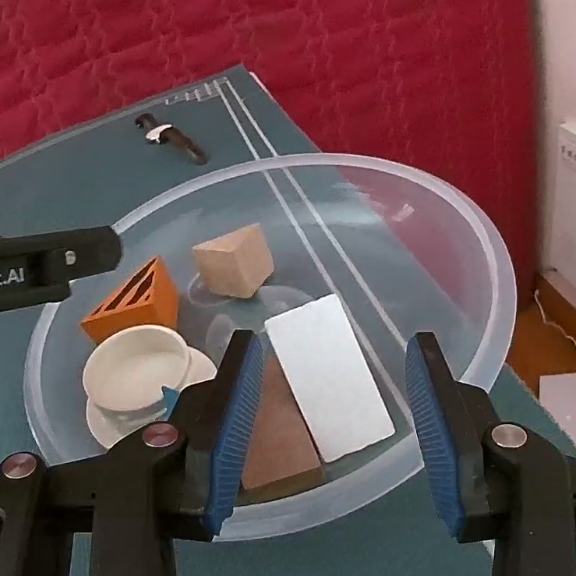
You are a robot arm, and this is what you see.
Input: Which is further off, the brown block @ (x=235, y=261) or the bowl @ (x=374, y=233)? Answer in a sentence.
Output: Comparing the bowl @ (x=374, y=233) and the brown block @ (x=235, y=261), the more distant object is the bowl.
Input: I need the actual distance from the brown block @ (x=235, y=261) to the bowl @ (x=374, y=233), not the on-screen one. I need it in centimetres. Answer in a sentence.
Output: A string stretched from the brown block @ (x=235, y=261) to the bowl @ (x=374, y=233) would measure 8.5 centimetres.
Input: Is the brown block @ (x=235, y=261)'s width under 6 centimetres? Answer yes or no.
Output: yes
